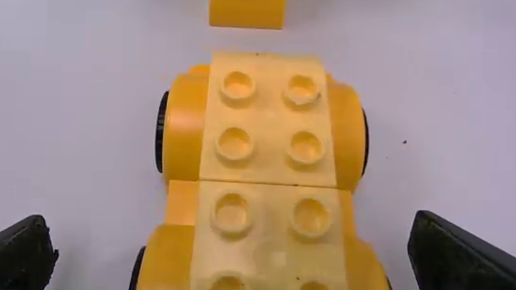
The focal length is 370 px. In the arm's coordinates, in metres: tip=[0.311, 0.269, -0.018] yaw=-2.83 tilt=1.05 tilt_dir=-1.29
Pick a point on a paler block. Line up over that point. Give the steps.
Paler block: pixel (267, 125)
Going straight down, the gripper lands at: (230, 234)
Offset right in the image ≈ 0.009 m
Offset up in the image ≈ 0.021 m
Image right, in the arm's axes = (cos(yaw), sin(yaw)) = (cos(-2.83), sin(-2.83)) = (-0.952, -0.307)
Image up, in the arm's axes = (-sin(yaw), cos(yaw)) = (0.307, -0.952)
Move = offset right × image right + offset up × image up = 0.009 × (-0.952, -0.307) + 0.021 × (0.307, -0.952) = (-0.002, -0.023) m
Goal = tip + move = (0.311, 0.269) + (-0.002, -0.023) = (0.309, 0.246) m
Distance to move = √((-0.002)² + (-0.023)²) = 0.023 m
Lined up before moving (within 0.02 m)? 0.023 ≥ 0.02, so no
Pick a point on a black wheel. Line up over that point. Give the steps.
Black wheel: pixel (165, 97)
Going straight down, the gripper lands at: (230, 234)
Offset right in the image ≈ -0.020 m
Offset up in the image ≈ 0.037 m
Image right, in the arm's axes = (cos(yaw), sin(yaw)) = (cos(-2.83), sin(-2.83)) = (-0.952, -0.307)
Image up, in the arm's axes = (-sin(yaw), cos(yaw)) = (0.307, -0.952)
Move = offset right × image right + offset up × image up = -0.020 × (-0.952, -0.307) + 0.037 × (0.307, -0.952) = (0.030, -0.029) m
Goal = tip + move = (0.311, 0.269) + (0.030, -0.029) = (0.341, 0.240) m
Distance to move = √(0.030² + (-0.029)²) = 0.042 m
Lined up before moving (within 0.02 m)? 0.042 ≥ 0.02, so no
